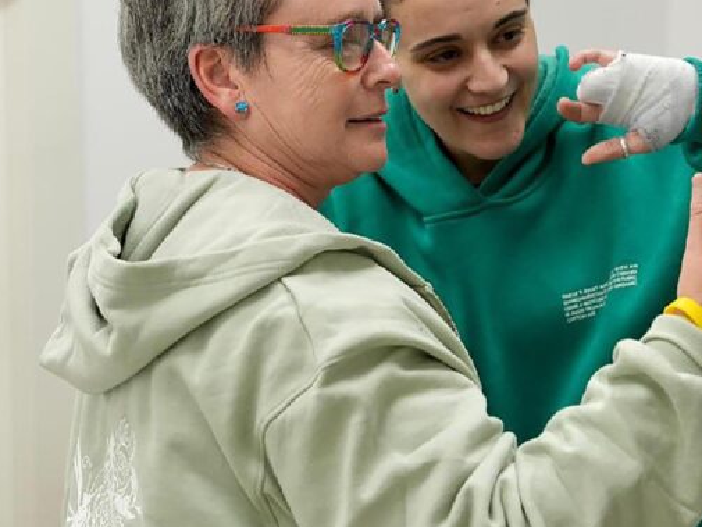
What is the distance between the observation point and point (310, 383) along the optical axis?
3.78 feet

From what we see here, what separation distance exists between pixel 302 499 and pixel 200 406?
0.11m

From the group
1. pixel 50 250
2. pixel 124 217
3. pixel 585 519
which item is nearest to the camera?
pixel 585 519

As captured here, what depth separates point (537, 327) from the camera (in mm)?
1739

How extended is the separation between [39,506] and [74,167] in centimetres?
67

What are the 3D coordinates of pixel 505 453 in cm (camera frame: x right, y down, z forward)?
(11, 14, 117)

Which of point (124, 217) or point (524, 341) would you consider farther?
point (524, 341)

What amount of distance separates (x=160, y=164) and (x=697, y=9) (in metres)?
1.52

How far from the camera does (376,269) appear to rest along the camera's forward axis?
1.26 m

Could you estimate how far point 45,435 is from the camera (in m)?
3.08

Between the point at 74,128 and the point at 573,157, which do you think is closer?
the point at 573,157

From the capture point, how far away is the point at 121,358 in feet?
4.14

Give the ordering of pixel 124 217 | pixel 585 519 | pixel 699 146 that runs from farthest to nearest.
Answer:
pixel 699 146
pixel 124 217
pixel 585 519

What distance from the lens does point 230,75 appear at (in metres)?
1.40

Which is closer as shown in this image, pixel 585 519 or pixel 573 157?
pixel 585 519

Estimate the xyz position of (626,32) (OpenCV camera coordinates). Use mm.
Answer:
(701, -588, 3977)

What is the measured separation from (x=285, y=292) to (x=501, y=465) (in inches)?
8.1

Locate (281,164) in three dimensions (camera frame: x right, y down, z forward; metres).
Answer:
(-0.06, -0.09, 1.40)

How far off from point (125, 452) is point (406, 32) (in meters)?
0.73

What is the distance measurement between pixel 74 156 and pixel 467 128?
141cm

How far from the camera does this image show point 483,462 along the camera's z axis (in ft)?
3.80

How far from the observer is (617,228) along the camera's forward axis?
1.79 meters

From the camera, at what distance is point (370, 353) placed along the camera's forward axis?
3.80ft
